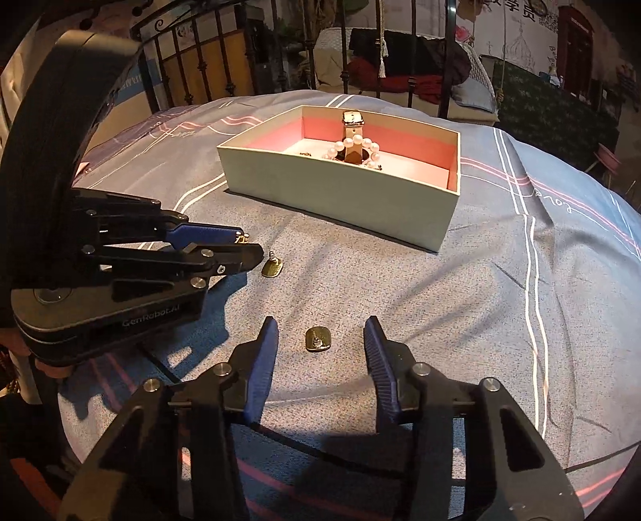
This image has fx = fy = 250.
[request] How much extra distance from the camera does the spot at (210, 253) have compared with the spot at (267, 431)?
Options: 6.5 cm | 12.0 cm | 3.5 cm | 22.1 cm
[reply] 3.5 cm
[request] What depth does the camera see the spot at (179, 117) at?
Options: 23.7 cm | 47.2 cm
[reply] 47.2 cm
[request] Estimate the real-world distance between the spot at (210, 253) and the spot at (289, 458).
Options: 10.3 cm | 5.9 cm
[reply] 10.3 cm
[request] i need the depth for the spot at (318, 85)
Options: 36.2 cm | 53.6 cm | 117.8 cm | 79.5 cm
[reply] 117.8 cm
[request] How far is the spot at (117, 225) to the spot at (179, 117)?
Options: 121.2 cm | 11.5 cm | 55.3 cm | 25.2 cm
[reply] 55.3 cm
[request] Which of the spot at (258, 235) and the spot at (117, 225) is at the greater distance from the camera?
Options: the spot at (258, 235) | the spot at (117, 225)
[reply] the spot at (258, 235)
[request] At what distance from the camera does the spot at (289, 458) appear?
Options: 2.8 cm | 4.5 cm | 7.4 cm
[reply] 7.4 cm
